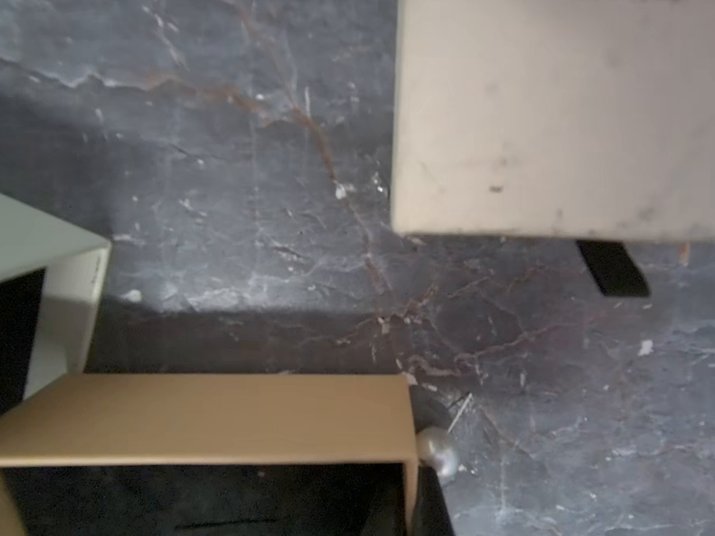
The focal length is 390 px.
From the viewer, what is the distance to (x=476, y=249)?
0.310 feet

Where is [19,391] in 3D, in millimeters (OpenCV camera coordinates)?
(-77, 27, 99)

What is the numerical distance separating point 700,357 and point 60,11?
0.17 meters

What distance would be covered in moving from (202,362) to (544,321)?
0.294ft

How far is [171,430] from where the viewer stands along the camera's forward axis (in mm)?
86

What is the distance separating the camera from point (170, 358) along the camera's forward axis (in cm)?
10.8

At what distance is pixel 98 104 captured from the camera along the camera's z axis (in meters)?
0.09

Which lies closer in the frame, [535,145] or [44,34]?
[535,145]

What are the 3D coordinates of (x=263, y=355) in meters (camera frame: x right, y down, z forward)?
(-0.024, 0.021, 0.106)

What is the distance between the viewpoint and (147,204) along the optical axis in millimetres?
99

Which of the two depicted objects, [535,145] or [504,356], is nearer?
[535,145]

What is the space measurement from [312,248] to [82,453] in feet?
0.19

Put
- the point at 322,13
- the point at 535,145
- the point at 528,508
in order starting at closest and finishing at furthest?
1. the point at 535,145
2. the point at 322,13
3. the point at 528,508

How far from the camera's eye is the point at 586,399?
10.1 centimetres

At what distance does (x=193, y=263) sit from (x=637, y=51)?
0.10 metres

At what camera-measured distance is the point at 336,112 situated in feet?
0.30

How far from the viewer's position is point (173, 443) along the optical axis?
3.20 inches

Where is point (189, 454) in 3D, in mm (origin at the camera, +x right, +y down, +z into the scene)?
(-32, 33, 78)

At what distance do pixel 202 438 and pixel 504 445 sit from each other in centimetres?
7.8

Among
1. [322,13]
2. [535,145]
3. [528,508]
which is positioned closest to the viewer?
[535,145]

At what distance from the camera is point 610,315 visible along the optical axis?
0.10 meters

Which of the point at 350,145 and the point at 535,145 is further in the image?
the point at 350,145
